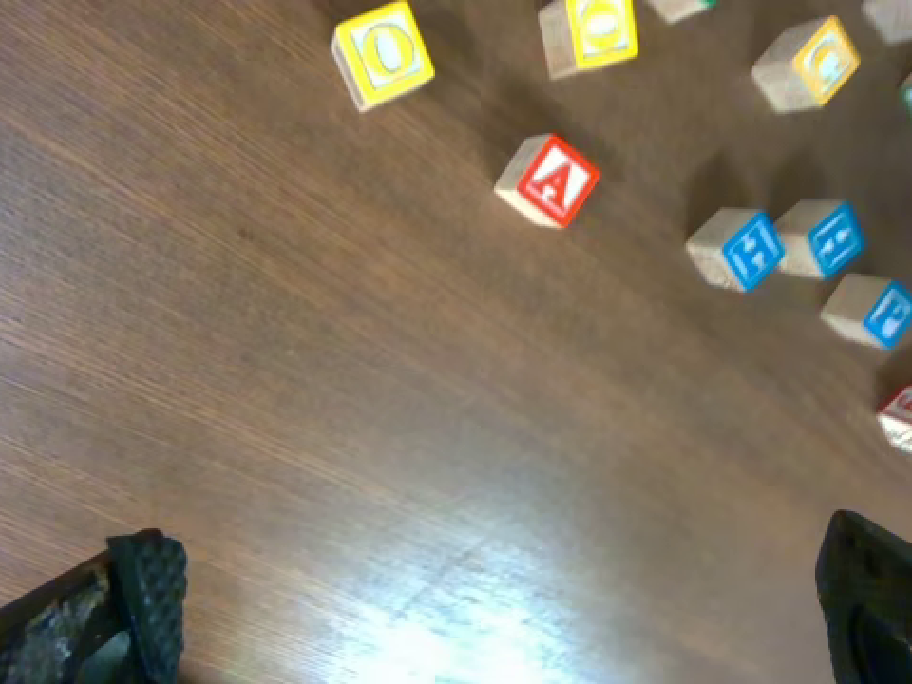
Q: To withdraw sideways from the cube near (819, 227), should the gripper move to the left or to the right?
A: Left.
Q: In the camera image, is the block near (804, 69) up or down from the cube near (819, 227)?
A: Up.
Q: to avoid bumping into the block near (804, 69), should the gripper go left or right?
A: Left.
